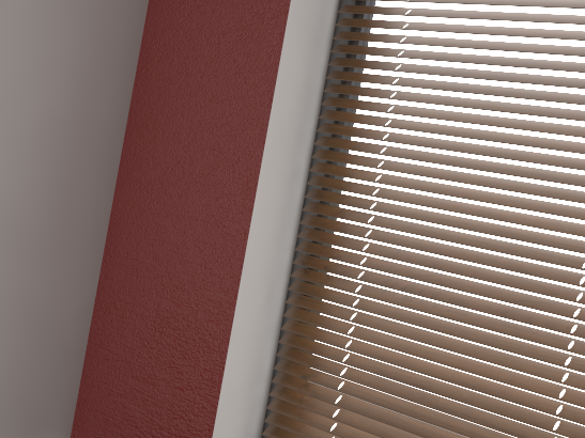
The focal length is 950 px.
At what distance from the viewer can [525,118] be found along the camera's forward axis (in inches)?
87.2

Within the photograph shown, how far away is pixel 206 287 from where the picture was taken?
2433 mm

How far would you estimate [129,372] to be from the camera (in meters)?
2.57

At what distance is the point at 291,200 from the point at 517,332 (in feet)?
2.22

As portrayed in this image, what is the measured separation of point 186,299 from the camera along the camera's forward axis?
2472 millimetres

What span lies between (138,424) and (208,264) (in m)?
0.48

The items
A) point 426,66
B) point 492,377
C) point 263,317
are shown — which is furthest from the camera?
point 263,317

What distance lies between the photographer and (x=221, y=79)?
2.45 m

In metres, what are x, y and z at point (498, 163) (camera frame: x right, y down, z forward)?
(0.47, -0.13, 2.20)

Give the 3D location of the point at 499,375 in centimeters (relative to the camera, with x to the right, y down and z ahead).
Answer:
(46, 35, 215)

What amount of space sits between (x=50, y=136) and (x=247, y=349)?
2.47 ft

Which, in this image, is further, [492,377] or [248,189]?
[248,189]

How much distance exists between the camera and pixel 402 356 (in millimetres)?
2312

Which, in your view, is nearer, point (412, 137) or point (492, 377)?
point (492, 377)

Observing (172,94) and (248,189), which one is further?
(172,94)

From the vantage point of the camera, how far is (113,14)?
2532 millimetres

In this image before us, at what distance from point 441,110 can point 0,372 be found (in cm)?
130

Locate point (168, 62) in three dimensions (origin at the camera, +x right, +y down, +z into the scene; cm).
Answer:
(-34, -43, 257)

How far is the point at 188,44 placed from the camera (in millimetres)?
2525

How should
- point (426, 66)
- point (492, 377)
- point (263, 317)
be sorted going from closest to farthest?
point (492, 377) < point (426, 66) < point (263, 317)

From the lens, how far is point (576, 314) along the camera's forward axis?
2.13 metres

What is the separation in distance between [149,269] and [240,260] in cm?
31

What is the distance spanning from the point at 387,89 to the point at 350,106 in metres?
0.11
